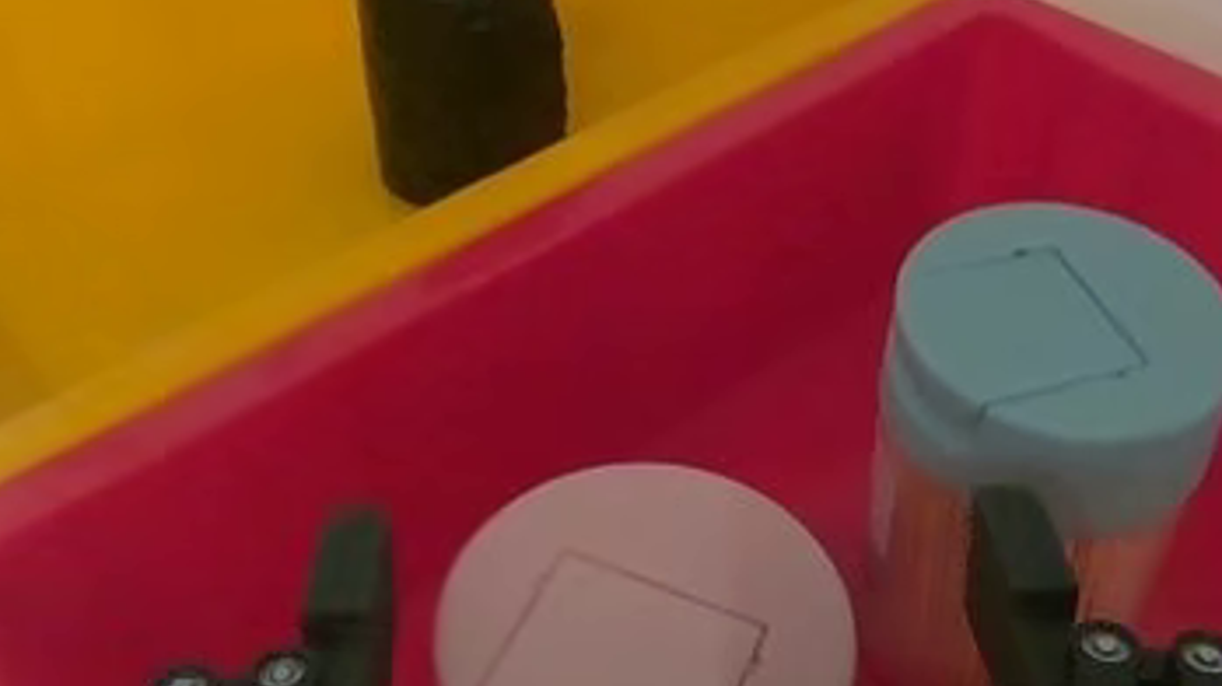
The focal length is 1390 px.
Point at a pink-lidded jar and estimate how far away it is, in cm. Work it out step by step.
Pixel: (639, 670)
Endpoints: (434, 657), (853, 630)
Span in the image = √((853 − 434)² + (657 − 630)²) = 420 px
Physical span ≈ 4.9 cm
Distance = focal length × physical span / span in the image = 1390 × 4.9 / 420 = 16.2 cm
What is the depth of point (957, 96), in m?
0.295
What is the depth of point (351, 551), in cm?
16.1
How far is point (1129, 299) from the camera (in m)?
0.200
